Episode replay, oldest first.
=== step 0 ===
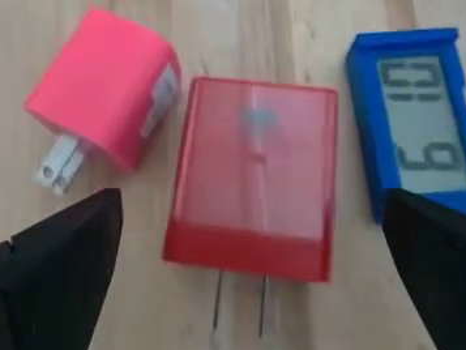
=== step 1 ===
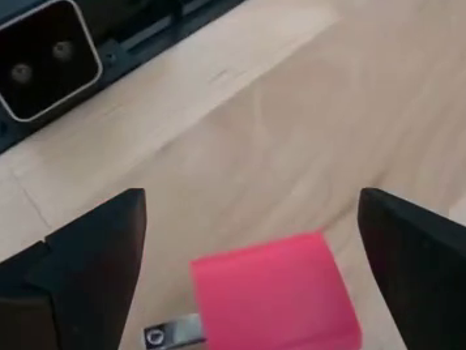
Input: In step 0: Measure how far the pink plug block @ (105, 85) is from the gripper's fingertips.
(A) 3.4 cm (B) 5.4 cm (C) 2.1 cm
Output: B
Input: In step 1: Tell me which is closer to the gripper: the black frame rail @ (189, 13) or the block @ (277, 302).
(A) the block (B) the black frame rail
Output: A
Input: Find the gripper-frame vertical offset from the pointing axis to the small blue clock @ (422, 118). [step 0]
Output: 1.3 cm up
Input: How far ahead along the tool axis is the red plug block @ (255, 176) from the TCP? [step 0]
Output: 0.8 cm
